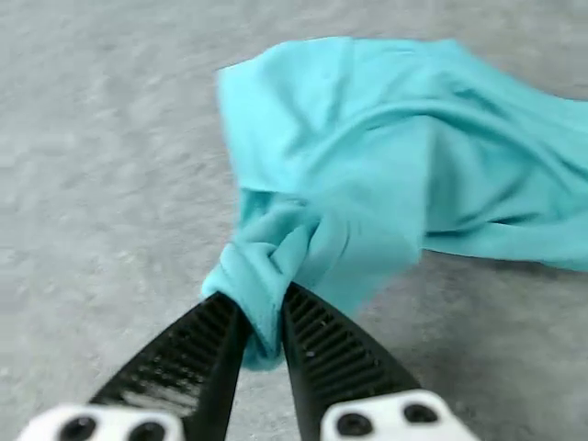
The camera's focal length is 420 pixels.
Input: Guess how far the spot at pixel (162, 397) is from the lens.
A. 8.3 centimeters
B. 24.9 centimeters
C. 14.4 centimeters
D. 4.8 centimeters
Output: A. 8.3 centimeters
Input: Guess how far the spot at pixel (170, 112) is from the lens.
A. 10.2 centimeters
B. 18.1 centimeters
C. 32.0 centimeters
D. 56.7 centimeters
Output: C. 32.0 centimeters
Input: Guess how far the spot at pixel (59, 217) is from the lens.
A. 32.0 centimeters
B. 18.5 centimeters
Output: A. 32.0 centimeters
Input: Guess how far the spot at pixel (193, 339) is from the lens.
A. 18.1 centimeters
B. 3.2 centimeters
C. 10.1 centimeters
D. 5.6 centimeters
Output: C. 10.1 centimeters
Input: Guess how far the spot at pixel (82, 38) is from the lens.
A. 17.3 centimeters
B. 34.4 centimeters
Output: B. 34.4 centimeters
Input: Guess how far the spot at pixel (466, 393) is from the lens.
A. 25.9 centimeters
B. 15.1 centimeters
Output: A. 25.9 centimeters
